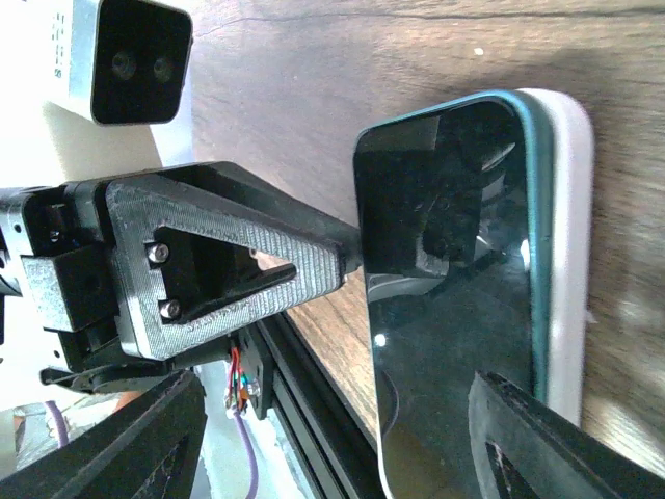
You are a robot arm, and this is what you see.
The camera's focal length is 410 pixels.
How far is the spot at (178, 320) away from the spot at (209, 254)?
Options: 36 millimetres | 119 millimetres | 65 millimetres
36 millimetres
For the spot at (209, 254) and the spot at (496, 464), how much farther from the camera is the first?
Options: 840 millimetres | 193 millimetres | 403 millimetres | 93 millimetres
93 millimetres
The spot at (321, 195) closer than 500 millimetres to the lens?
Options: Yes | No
Yes
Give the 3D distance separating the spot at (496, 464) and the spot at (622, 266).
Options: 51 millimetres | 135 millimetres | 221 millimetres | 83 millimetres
51 millimetres
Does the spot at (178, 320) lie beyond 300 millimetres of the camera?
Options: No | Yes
No
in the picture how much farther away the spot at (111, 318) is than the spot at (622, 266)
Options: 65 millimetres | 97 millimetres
65 millimetres
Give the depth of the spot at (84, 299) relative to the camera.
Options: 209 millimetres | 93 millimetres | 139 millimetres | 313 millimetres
139 millimetres
